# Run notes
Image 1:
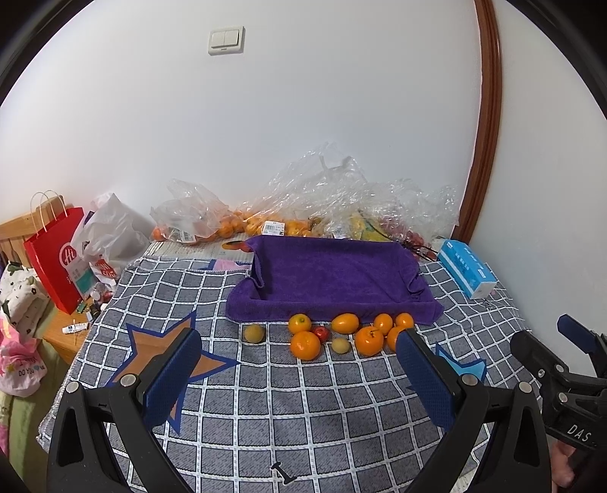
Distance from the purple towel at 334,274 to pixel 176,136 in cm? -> About 52.5 centimetres apart.
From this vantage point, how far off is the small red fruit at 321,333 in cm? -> It's about 32.4 centimetres away.
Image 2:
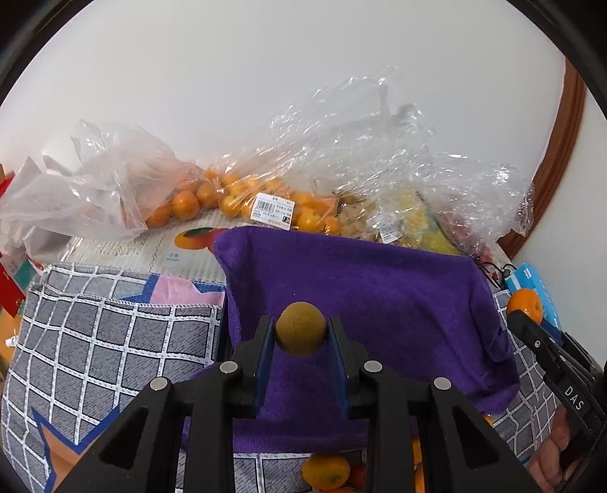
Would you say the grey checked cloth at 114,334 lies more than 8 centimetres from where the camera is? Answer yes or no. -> yes
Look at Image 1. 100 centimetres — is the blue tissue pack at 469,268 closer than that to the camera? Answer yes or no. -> yes
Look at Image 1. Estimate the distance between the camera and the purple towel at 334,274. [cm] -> 46.3 centimetres or so.
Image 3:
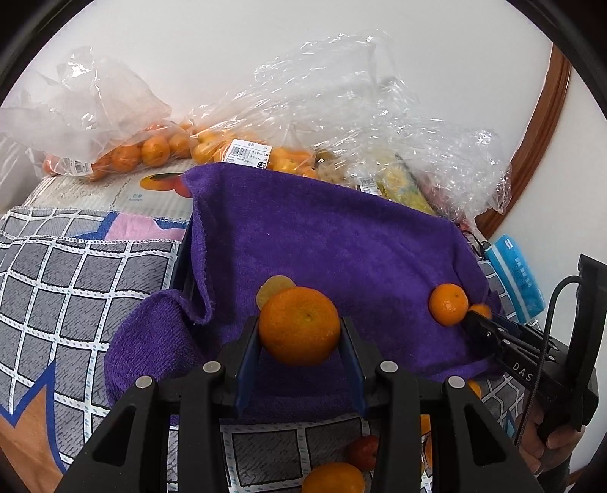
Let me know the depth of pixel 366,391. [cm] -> 6.8 centimetres.
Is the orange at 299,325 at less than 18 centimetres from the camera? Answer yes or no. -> yes
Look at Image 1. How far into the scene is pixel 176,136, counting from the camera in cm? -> Somewhere near 48.2 centimetres.
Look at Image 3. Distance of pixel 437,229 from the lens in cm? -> About 28.0 centimetres.
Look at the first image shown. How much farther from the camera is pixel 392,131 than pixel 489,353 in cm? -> 23.1 centimetres more distance.
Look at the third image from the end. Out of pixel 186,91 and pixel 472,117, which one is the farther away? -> The farther one is pixel 472,117.
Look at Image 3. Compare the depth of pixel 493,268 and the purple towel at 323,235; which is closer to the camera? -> The nearer one is the purple towel at 323,235.
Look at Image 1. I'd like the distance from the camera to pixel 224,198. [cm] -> 59.8 centimetres or so.
